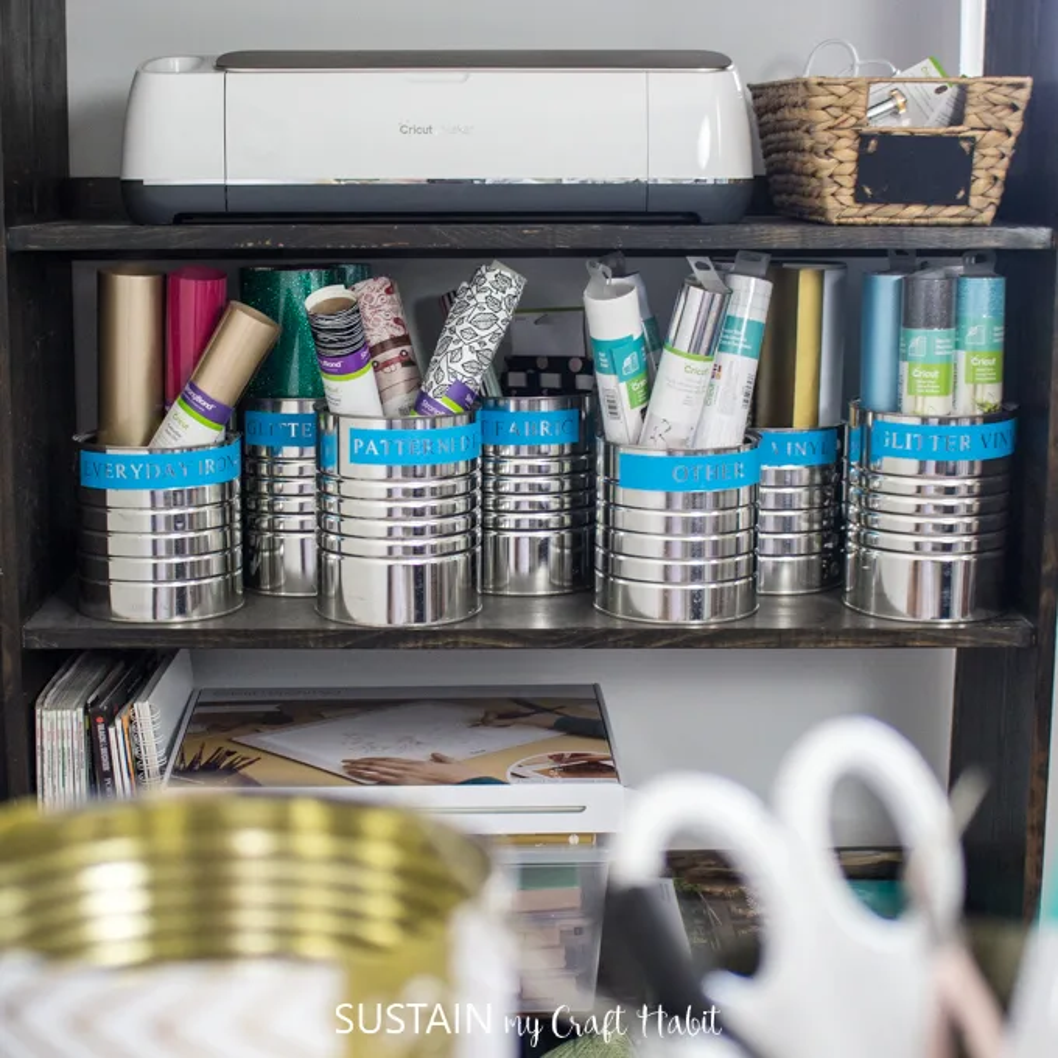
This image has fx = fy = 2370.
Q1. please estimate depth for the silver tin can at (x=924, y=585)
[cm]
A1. 214 cm

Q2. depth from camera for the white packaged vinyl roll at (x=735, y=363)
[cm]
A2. 210 cm

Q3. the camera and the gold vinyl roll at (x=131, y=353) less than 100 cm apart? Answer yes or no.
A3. no

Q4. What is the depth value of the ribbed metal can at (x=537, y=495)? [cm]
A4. 221 cm

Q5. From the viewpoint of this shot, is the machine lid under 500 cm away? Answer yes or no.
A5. yes

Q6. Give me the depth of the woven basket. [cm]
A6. 205 cm

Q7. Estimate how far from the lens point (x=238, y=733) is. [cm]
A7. 226 cm

